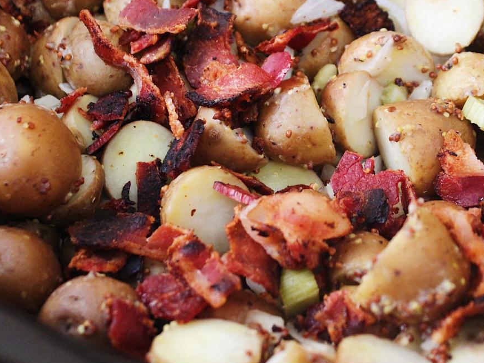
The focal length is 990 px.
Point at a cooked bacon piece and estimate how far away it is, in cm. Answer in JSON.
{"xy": [294, 226], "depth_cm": 31.2}
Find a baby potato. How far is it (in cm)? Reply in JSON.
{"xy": [415, 273], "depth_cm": 28.4}
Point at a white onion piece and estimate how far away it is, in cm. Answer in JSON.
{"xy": [316, 9], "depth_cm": 39.1}
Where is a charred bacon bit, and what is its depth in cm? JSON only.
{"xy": [470, 177], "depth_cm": 34.5}
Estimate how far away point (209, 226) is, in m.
0.326
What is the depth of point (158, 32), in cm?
36.5
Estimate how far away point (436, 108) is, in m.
0.363
